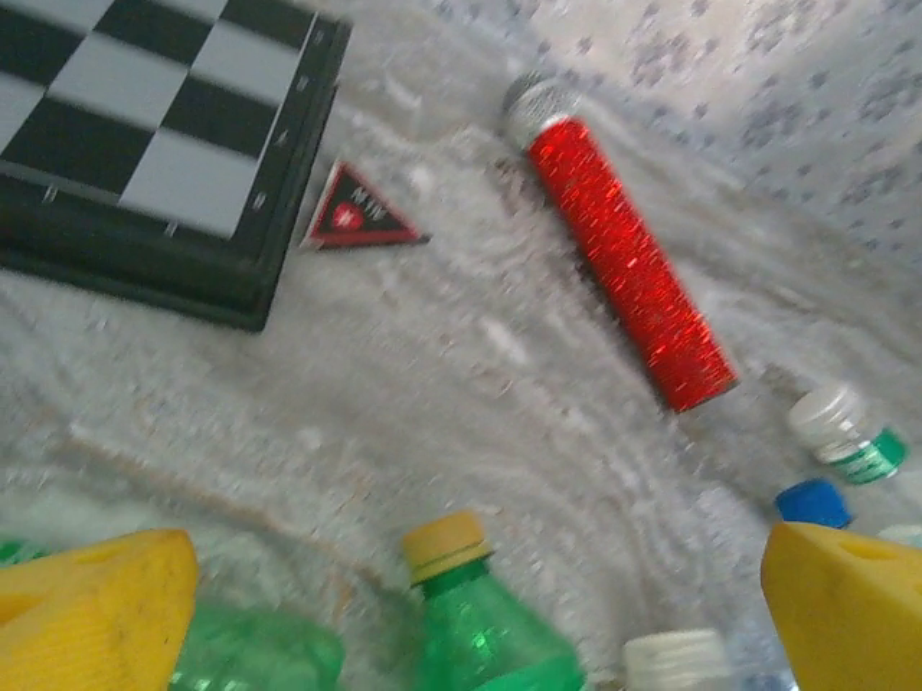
In the camera's frame, what displacement brings the red tube at (627, 259) to where the green bottle at (476, 626) is? Give left/right, up/down and forward/back.
a) right 8.8 cm, down 14.0 cm, back 13.9 cm
b) right 8.8 cm, up 14.0 cm, back 13.9 cm
c) left 8.8 cm, up 14.0 cm, back 13.9 cm
d) left 8.8 cm, down 14.0 cm, back 13.9 cm
d
From the camera's perspective, does the hand sit right or left of the small red triangle at (360, 219)?
a) left
b) right
b
On screen, must the green bottle at (476, 626) move down or up to reach the small red triangle at (360, 219)?
a) up
b) down
a
Would a robot that picked up the green bottle at (476, 626) and carried it to the small red triangle at (360, 219) need to move it farther from the camera or closer to the camera?
a) closer
b) farther
b
